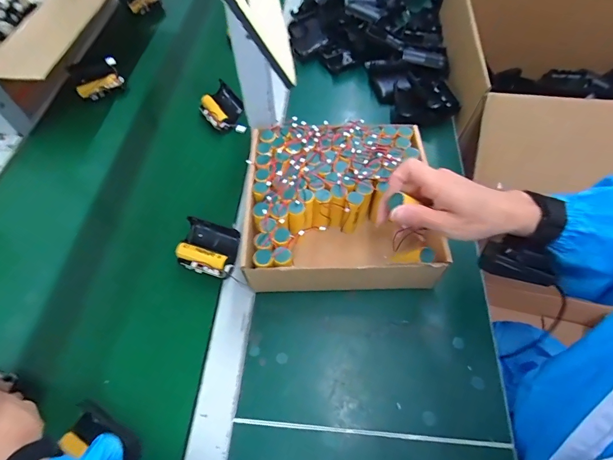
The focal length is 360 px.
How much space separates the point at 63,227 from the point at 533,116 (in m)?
0.788

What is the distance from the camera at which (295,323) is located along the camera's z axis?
44.6 cm

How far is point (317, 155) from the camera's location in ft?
1.615

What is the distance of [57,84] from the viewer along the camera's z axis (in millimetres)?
651

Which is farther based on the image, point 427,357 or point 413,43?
point 413,43

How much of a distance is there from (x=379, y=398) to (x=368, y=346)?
0.191 ft

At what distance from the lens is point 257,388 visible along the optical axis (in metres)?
0.410

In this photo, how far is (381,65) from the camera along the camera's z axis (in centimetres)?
66.7

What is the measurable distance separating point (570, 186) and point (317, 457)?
1.987 ft

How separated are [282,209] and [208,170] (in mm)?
261

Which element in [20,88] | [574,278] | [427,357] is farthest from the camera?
[20,88]

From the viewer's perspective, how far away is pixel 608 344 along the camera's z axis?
29.5 centimetres

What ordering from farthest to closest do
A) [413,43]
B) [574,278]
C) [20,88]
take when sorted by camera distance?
1. [413,43]
2. [20,88]
3. [574,278]

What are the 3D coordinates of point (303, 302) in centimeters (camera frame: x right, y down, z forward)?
(-0.4, 9.2, 45.9)

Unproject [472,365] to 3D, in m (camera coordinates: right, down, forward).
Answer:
(0.192, 0.156, 0.419)

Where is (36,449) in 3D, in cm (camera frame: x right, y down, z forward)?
(-21.4, 17.4, 28.7)

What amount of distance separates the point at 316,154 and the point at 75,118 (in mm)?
481

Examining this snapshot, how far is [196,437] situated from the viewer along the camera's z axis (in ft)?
1.261

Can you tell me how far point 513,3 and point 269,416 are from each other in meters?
0.896

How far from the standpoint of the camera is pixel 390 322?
0.445m

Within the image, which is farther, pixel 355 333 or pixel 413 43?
pixel 413 43

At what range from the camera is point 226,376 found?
0.414 meters
